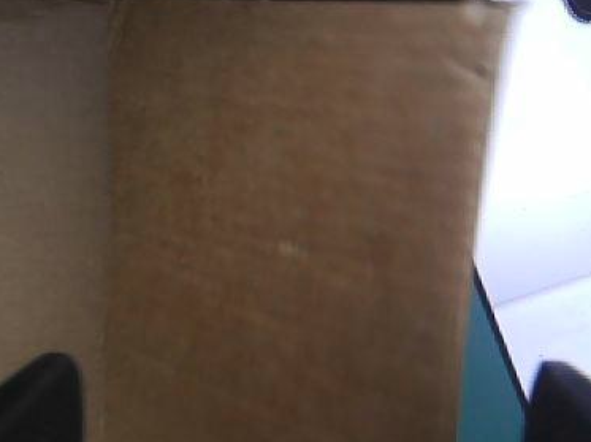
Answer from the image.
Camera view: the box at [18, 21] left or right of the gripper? Left
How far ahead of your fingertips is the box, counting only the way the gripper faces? 162 millimetres
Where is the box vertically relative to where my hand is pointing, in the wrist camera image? 39 millimetres up
